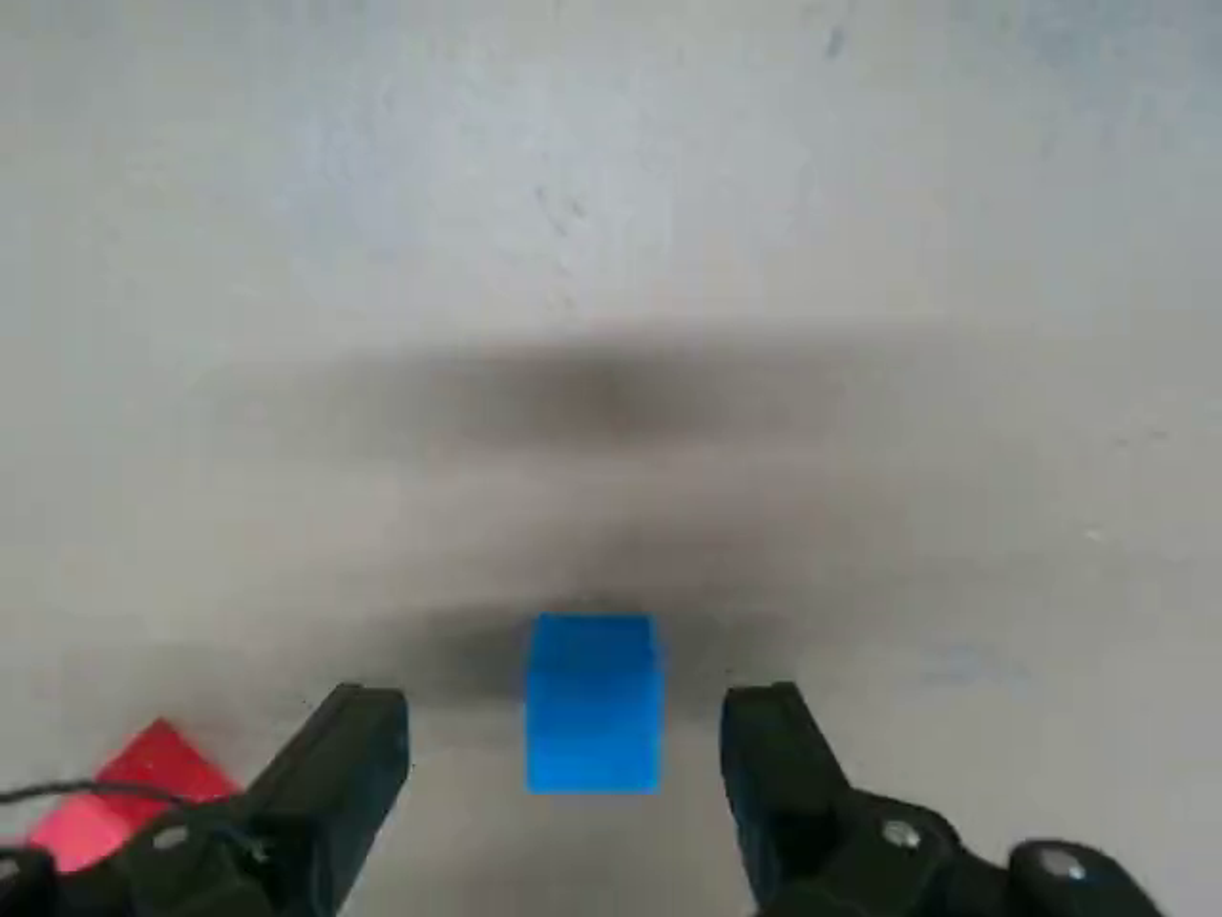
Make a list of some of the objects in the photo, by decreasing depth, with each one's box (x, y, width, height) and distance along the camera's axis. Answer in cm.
- red cube: [25, 718, 214, 153], 19.0 cm
- blue cube: [525, 613, 139, 180], 18.8 cm

